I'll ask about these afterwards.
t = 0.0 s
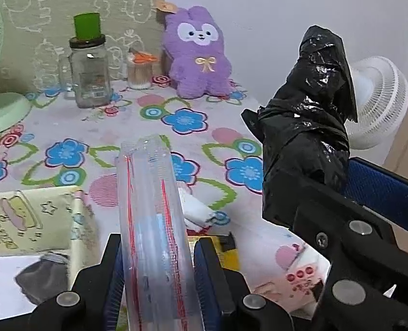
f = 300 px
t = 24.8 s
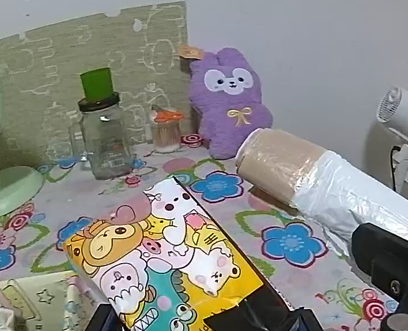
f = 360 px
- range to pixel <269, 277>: 14.4 inches
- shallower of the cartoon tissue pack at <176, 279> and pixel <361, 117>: the cartoon tissue pack at <176, 279>
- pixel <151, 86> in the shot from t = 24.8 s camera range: 27.8 inches
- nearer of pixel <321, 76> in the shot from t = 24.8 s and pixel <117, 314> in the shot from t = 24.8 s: pixel <117, 314> in the shot from t = 24.8 s
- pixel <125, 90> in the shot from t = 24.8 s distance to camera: 27.4 inches
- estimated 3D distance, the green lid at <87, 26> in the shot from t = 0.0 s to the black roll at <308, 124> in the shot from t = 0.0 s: 19.4 inches
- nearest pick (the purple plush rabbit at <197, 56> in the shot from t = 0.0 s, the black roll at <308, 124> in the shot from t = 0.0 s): the black roll
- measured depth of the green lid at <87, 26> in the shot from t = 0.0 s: 18.7 inches
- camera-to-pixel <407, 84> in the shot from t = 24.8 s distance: 32.7 inches
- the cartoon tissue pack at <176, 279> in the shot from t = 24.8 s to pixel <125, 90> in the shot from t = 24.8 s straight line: 25.2 inches
